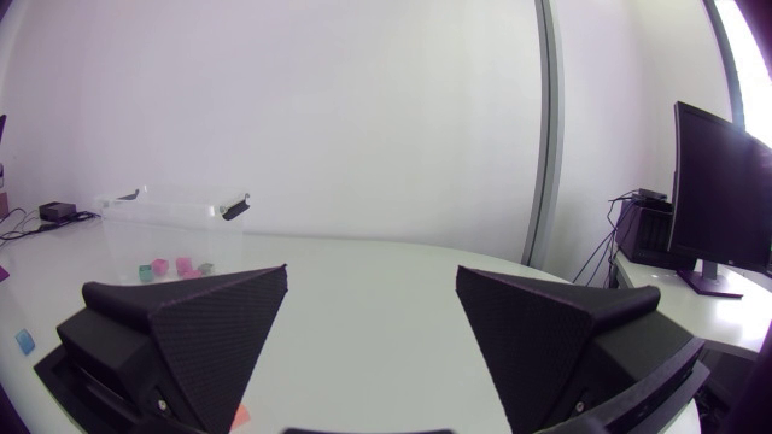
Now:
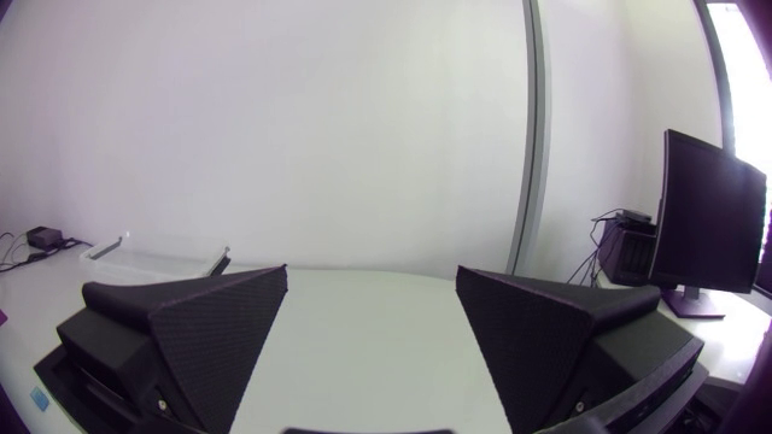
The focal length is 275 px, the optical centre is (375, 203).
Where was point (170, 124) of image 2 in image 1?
[194, 95]
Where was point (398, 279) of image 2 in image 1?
[417, 248]
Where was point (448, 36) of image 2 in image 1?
[462, 18]
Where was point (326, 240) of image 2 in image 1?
[345, 209]
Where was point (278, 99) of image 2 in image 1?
[301, 71]
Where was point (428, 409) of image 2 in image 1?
[454, 361]
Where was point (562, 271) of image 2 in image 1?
[581, 252]
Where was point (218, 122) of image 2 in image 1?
[242, 92]
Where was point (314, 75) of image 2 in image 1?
[336, 49]
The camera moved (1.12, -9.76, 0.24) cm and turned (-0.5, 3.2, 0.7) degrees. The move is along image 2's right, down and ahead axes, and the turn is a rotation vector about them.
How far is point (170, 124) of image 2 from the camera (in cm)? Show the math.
Match in image 1: (194, 95)
Lens distortion: too large to triangulate
Depth by eye ≈ 63.3 cm
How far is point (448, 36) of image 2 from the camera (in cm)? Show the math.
Match in image 1: (462, 18)
Lens distortion: too large to triangulate
Depth by eye ≈ 73.7 cm
